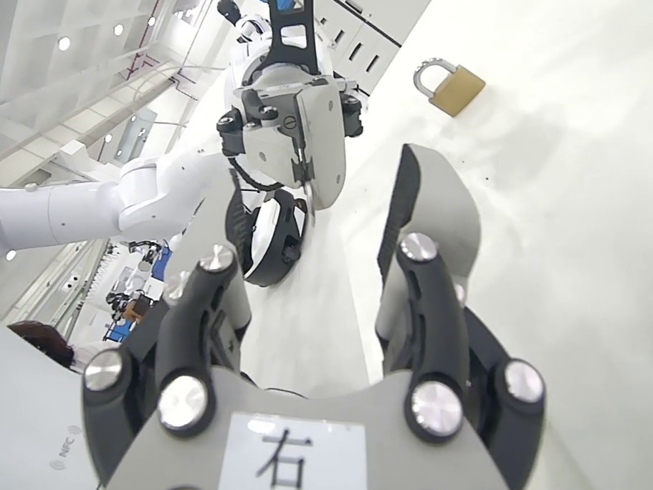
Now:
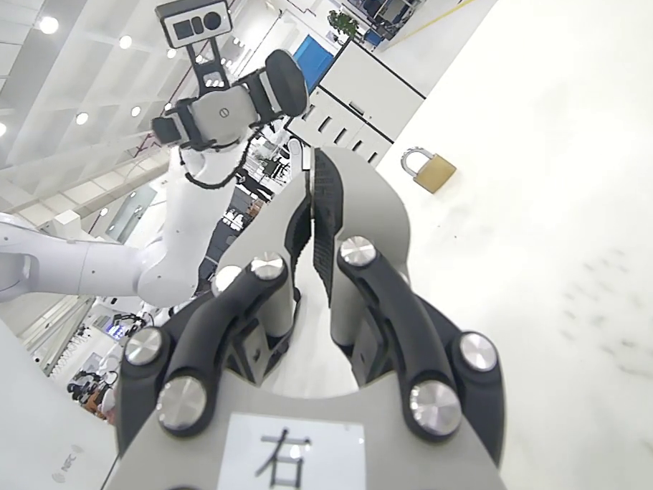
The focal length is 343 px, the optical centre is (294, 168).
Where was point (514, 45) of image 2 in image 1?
out of view
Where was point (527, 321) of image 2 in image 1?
[596, 323]
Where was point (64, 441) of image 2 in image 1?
[59, 419]
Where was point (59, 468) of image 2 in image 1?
[57, 455]
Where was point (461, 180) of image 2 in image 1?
[492, 99]
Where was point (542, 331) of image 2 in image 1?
[619, 345]
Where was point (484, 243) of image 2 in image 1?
[528, 195]
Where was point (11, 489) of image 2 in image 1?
[9, 479]
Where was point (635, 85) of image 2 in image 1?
out of view
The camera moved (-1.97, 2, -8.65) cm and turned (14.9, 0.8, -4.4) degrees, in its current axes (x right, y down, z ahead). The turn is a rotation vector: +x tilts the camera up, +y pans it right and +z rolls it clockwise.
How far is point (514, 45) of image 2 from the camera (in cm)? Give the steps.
Same point in image 1: out of view, so can't triangulate
Depth by eye ≈ 46.9 cm
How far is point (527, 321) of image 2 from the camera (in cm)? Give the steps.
Same point in image 1: (596, 323)
Lens distortion: too large to triangulate
Depth by eye ≈ 21.2 cm
